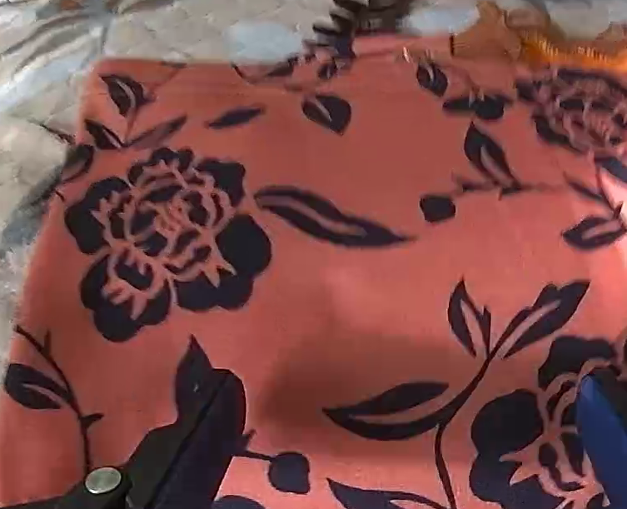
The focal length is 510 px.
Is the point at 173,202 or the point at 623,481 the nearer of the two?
the point at 623,481

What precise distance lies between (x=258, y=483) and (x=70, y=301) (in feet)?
0.268

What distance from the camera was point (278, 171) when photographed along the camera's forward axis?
172 mm

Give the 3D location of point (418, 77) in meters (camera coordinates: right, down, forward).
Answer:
(0.043, -0.075, 0.203)

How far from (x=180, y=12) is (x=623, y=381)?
32.1cm

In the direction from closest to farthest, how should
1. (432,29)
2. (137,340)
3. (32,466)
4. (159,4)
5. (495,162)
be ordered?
1. (32,466)
2. (137,340)
3. (495,162)
4. (432,29)
5. (159,4)

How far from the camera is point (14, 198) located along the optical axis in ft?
0.704

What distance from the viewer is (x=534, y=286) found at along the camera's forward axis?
0.140 meters

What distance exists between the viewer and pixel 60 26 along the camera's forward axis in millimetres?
316

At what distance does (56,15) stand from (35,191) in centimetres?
20.4

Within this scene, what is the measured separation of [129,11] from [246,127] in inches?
8.08

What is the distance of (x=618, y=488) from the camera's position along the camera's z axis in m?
0.077

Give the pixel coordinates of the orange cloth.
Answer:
(410, 252)

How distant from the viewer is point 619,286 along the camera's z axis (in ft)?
0.447

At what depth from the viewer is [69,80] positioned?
0.270m

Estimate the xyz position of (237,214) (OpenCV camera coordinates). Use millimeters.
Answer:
(-24, -13, 162)

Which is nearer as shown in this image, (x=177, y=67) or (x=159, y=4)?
(x=177, y=67)

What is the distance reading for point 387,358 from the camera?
0.444 feet
